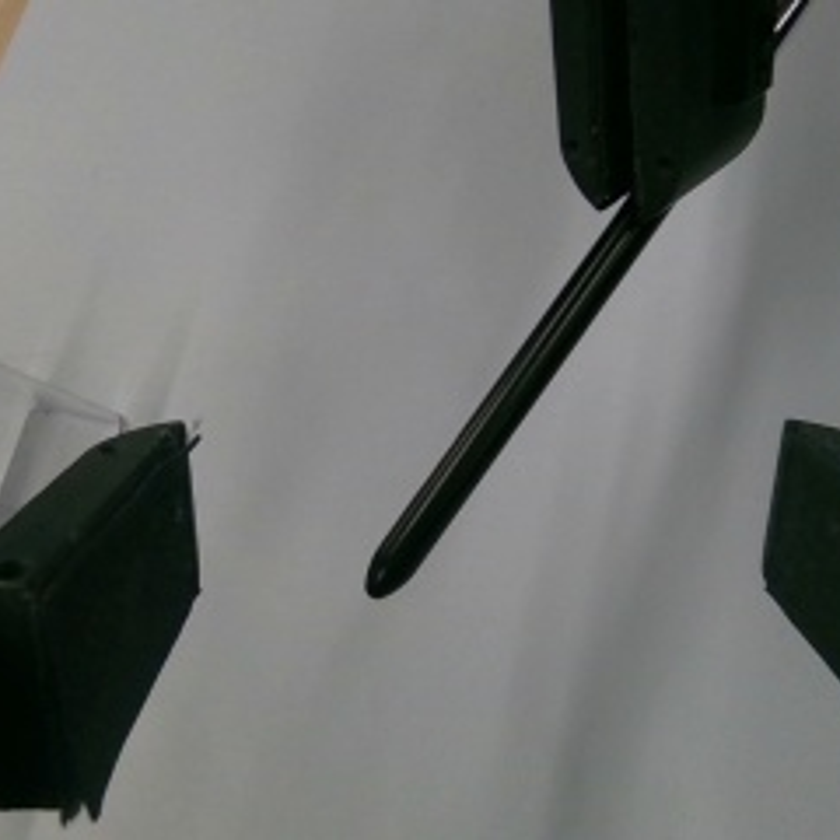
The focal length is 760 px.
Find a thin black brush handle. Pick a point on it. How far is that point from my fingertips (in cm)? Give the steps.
Where the fingertips would meet: at (468, 469), depth ≈ 11.4 cm
Thin black brush handle: at (547, 344), depth ≈ 12.6 cm
Forward = object depth - fingertip depth = 12.6 - 11.4 = 1.2 cm
Right of the fingertips ≈ 1.4 cm
Down from the fingertips ≈ -2.0 cm
Total distance = sqrt(forward^2 + right^2 + down^2) = sqrt(1.2^2 + 1.4^2 + (-2.0)^2) = 2.7 cm
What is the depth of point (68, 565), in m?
0.07
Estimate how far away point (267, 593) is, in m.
0.23
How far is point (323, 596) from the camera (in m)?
0.22
